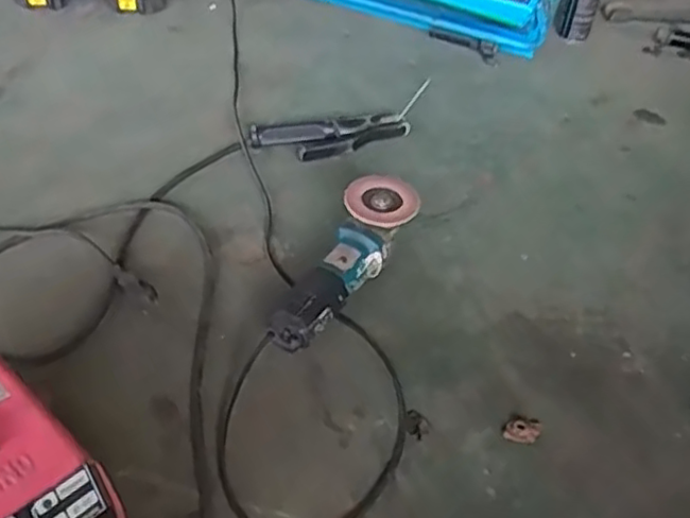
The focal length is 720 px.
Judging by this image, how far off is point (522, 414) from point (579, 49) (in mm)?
907

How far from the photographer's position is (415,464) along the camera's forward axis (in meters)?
0.79

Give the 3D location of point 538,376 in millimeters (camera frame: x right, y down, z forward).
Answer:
(235, 142, 875)

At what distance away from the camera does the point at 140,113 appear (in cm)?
118.6

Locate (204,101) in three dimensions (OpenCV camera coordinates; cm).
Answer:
(-23.2, -26.0, 118.8)

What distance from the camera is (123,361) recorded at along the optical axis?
0.85 metres

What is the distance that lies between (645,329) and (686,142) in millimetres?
468

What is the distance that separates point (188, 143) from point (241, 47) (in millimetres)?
297

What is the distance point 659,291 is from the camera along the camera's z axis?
98.3 cm

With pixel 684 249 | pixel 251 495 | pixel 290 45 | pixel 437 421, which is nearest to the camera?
pixel 251 495

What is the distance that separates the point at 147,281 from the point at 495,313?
17.71 inches

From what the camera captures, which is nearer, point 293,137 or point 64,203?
point 64,203

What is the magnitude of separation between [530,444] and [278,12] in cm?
100.2

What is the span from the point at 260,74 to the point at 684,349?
819mm

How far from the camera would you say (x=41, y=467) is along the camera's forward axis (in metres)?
0.55

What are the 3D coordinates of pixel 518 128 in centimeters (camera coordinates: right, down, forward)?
(30.1, -22.6, 125.1)

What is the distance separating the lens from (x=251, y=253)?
1009 millimetres

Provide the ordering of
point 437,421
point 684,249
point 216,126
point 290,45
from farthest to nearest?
point 290,45 > point 216,126 > point 684,249 > point 437,421

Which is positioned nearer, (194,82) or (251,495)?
(251,495)

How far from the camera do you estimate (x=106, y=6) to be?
1.41 metres

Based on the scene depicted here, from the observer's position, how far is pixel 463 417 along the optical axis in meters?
0.82

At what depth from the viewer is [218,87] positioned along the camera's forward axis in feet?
4.00

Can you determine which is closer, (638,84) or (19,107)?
(19,107)
